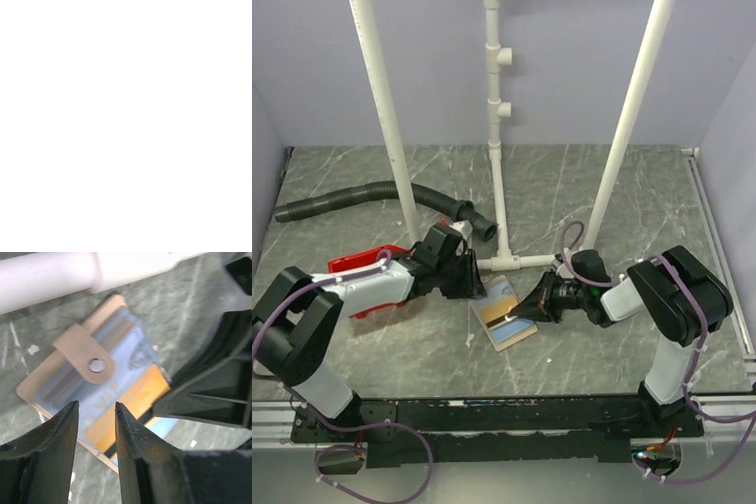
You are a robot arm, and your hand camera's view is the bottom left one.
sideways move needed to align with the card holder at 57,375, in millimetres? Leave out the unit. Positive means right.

-30

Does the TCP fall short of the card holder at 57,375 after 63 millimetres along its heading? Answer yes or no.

no

